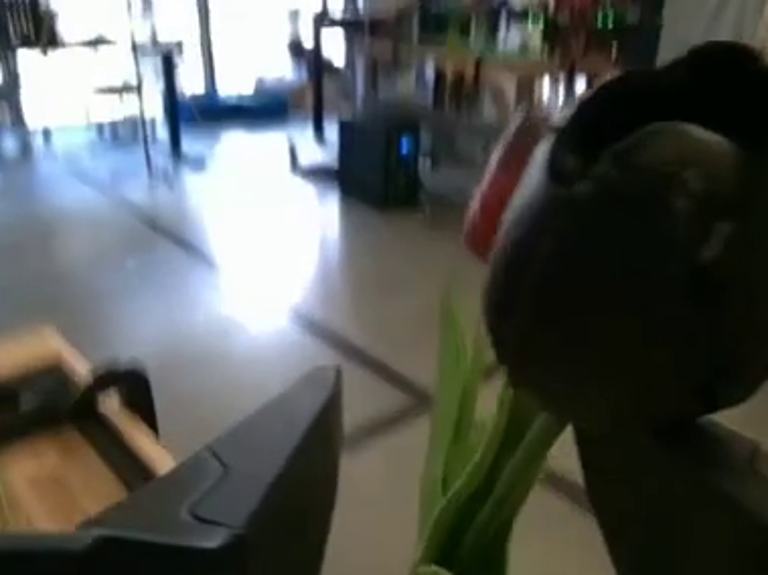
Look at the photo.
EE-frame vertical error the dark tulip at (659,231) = 0.03 meters up.
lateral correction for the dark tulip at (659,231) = Right.
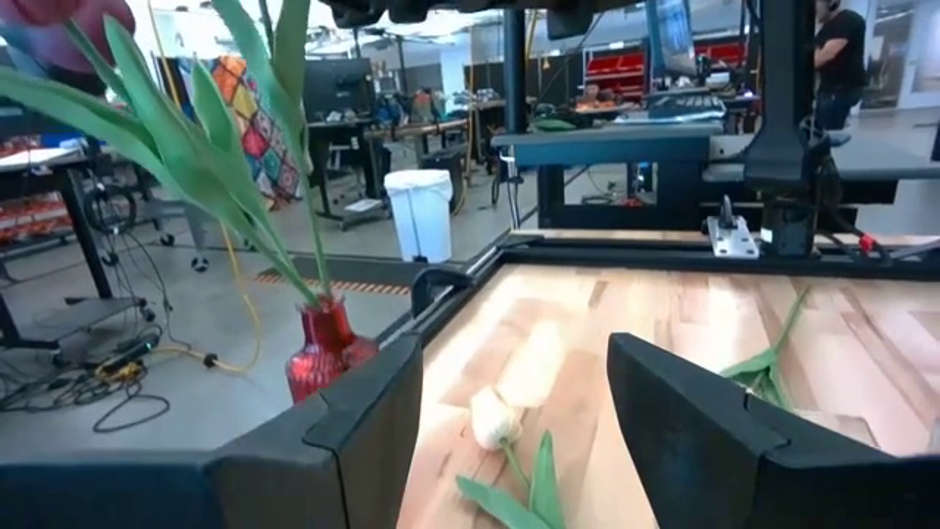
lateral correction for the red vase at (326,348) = Left.
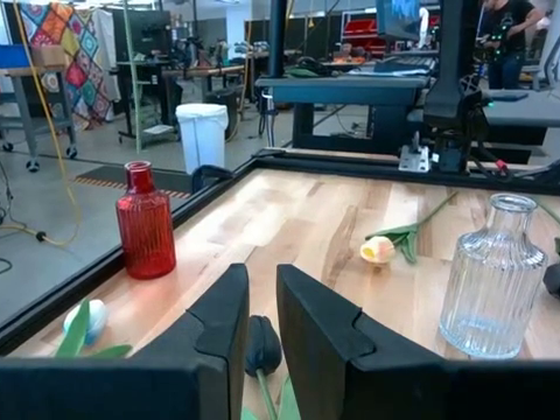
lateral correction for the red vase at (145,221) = Left.
